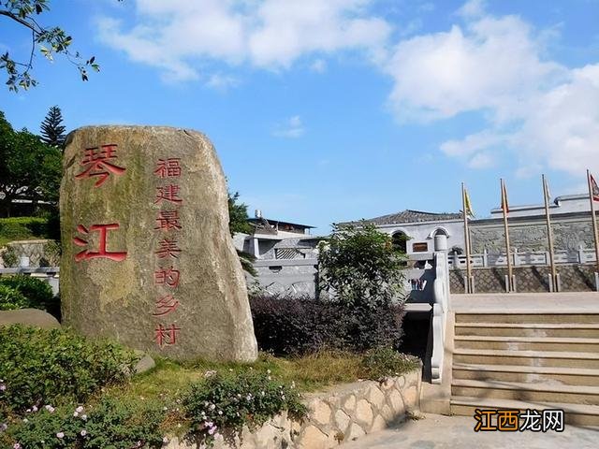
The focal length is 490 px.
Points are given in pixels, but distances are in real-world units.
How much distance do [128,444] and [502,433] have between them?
329 cm

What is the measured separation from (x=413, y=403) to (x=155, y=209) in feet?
11.5

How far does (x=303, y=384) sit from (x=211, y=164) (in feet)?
8.20

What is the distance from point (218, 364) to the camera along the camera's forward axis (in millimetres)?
4922

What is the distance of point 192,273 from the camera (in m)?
5.08

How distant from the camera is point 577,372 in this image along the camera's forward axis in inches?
205

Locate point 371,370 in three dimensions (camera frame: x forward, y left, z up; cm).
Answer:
(506, -75, -153)

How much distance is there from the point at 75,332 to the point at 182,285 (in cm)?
127

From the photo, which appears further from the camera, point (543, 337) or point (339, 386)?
point (543, 337)

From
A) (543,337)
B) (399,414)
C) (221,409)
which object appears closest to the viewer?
(221,409)

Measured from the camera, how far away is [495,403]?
16.5 ft

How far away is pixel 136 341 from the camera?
16.9 ft

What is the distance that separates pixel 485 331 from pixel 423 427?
2.12m

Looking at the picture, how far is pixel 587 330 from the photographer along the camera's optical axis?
5.94 metres

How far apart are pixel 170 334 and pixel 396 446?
2.48 m

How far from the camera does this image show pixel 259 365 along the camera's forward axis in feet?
16.6

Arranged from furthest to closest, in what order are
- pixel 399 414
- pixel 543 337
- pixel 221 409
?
1. pixel 543 337
2. pixel 399 414
3. pixel 221 409

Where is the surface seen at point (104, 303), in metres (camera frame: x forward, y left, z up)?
(5.21, 2.09, -0.85)

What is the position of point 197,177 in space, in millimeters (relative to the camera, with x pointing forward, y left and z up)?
(5230, 1103, 509)

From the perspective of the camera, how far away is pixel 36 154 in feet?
79.9

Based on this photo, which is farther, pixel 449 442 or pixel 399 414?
pixel 399 414

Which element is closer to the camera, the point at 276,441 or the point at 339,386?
the point at 276,441

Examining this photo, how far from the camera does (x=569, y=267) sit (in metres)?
16.3
